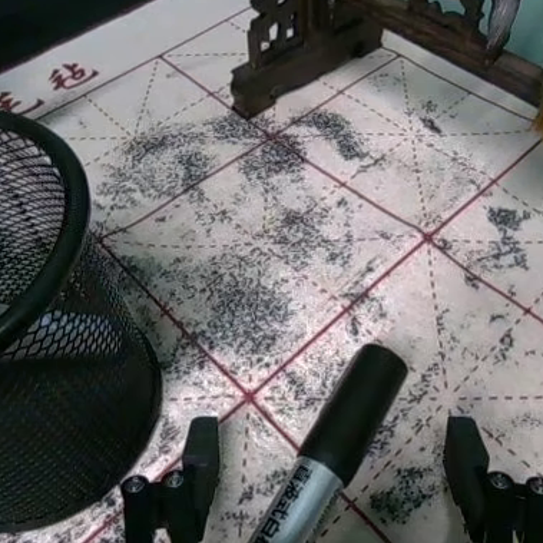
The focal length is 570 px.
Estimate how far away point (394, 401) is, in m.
0.198
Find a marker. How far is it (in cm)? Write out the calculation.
Position in the image: (340, 439)
Edges: (301, 448), (353, 476)
Span in the image = √((353 - 301)² + (476 - 448)²) = 59 px
True span ≈ 1.8 cm
Distance from the camera = focal length × true span / span in the image = 570 × 1.8 / 59 = 17.4 cm
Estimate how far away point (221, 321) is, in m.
0.218
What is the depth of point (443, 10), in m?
0.230
